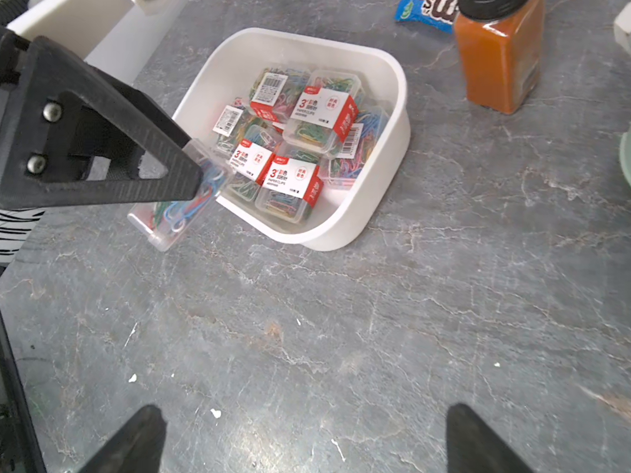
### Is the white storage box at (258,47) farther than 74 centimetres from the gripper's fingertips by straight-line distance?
No

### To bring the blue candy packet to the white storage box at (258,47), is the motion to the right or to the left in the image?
Left

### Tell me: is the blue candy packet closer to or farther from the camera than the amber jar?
Farther

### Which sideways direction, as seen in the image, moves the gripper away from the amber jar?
Left

